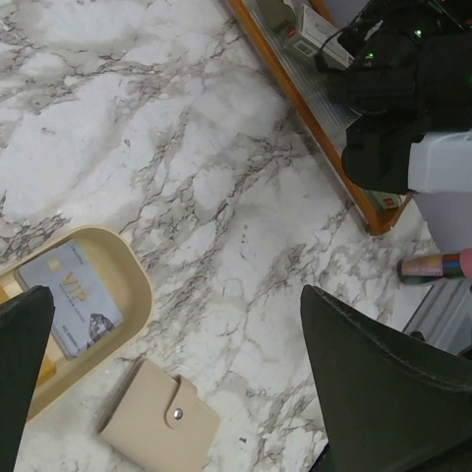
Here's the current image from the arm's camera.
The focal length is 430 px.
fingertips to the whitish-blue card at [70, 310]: 23 cm.
